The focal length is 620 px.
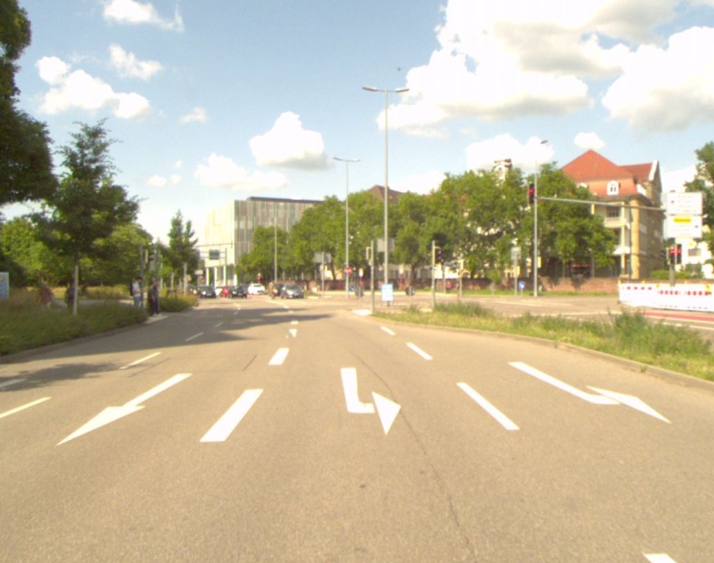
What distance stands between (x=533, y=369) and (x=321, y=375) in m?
3.81

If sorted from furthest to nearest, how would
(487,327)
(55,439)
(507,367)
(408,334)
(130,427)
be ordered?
(487,327), (408,334), (507,367), (130,427), (55,439)

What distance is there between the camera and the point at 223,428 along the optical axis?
7.42m

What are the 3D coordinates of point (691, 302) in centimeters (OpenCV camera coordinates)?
(1759, 113, 3271)

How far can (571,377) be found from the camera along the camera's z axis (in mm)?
10344

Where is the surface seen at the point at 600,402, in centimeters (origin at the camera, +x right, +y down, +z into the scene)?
(325, 162, 828)

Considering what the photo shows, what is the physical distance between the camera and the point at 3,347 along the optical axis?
13898mm

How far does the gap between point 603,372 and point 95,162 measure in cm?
1661

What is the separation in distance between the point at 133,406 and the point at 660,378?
25.6 feet

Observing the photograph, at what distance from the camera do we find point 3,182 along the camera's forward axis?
2258cm

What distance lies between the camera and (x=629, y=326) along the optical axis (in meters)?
14.0

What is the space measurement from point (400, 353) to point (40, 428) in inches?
317

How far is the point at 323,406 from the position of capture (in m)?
8.54

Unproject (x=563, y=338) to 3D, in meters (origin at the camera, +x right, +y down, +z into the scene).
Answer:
(4.68, 1.30, 14.03)

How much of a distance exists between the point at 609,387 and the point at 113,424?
7063 mm

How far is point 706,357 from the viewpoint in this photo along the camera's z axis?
37.5 feet

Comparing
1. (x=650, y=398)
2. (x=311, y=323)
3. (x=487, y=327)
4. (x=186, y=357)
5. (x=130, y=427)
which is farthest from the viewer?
(x=311, y=323)

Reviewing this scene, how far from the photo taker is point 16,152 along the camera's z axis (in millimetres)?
21530

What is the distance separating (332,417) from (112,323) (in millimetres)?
15458

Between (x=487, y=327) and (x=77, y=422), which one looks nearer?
(x=77, y=422)

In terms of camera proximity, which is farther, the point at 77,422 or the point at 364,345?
the point at 364,345

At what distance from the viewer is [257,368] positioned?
12512mm

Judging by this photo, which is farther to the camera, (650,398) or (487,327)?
(487,327)
